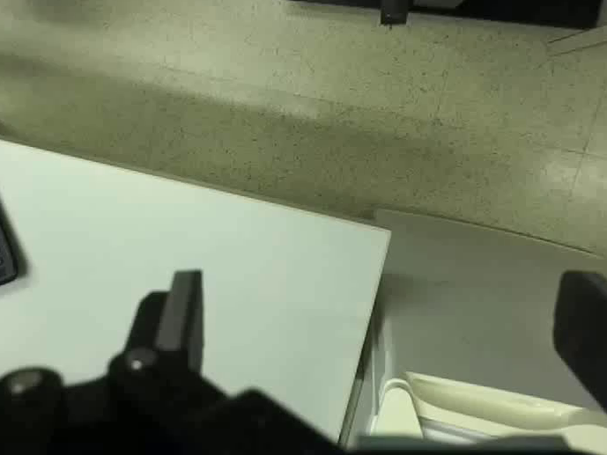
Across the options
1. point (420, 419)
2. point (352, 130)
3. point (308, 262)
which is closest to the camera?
point (420, 419)

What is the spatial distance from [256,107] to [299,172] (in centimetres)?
18.7

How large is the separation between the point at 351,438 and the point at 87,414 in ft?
2.556

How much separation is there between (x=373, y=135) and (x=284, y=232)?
2.568 feet

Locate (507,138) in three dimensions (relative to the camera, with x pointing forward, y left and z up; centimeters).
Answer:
(150.8, -46.3, 20.3)

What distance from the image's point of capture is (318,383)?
0.847 metres

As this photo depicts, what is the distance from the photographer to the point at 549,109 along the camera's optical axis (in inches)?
58.47

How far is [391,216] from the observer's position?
4.944 feet

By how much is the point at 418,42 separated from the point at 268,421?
4.868 ft

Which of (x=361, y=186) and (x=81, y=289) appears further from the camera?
(x=361, y=186)

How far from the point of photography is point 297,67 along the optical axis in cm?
152.3

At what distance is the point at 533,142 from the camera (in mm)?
1504

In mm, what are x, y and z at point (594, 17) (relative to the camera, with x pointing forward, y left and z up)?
(1357, -588, 428)

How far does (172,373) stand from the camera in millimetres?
111

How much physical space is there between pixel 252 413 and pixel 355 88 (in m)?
1.475

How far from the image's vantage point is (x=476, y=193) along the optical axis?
1542 millimetres

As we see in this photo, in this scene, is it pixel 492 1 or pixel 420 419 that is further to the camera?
pixel 492 1

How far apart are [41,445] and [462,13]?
1.430 metres

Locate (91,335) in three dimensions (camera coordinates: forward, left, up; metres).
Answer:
(0.880, 0.295, -0.151)

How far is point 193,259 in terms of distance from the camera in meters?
0.837

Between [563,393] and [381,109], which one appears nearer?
[563,393]

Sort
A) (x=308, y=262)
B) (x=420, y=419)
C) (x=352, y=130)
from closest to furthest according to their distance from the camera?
(x=420, y=419), (x=308, y=262), (x=352, y=130)

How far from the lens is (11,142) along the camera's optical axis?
2.751ft
